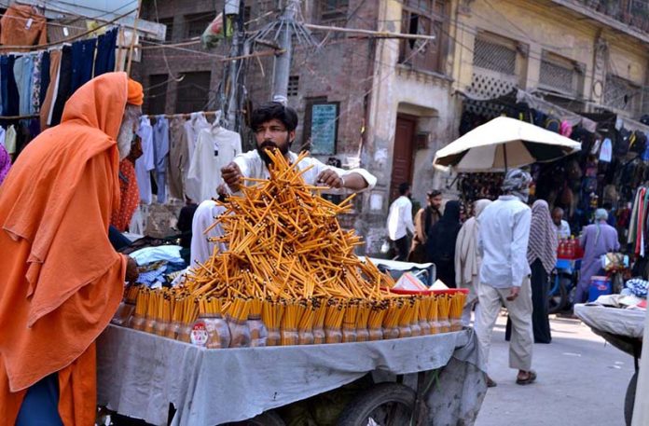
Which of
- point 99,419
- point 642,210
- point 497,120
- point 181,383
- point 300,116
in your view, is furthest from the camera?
point 300,116

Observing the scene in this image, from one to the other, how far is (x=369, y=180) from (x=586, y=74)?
58.7 ft

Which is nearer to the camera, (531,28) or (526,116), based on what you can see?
(526,116)

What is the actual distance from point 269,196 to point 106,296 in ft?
2.93

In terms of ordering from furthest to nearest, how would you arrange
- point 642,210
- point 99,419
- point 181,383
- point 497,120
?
point 642,210, point 497,120, point 99,419, point 181,383

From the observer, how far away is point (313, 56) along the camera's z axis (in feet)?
53.8

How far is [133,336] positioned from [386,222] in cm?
1311

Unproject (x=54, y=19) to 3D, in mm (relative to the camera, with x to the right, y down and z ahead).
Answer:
(-3791, -2724, 10453)

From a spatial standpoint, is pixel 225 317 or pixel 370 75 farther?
pixel 370 75

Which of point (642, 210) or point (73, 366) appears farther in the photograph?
point (642, 210)

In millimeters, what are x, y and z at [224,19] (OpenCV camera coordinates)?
(-1507, -2915, 11188)

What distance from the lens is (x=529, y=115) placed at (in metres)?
15.4

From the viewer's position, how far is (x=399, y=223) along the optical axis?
43.3ft

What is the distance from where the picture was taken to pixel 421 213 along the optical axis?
39.8 ft

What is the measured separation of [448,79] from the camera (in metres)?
16.7

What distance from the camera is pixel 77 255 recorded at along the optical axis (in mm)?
2928

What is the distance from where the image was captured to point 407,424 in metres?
3.81

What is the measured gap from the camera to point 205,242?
13.9 ft

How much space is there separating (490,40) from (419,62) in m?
2.38

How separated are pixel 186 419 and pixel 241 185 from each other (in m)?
1.30

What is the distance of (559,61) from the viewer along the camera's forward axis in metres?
19.6

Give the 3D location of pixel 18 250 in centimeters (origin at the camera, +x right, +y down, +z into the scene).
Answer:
(-124, 15, 301)

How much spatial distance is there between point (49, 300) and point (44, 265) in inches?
5.8
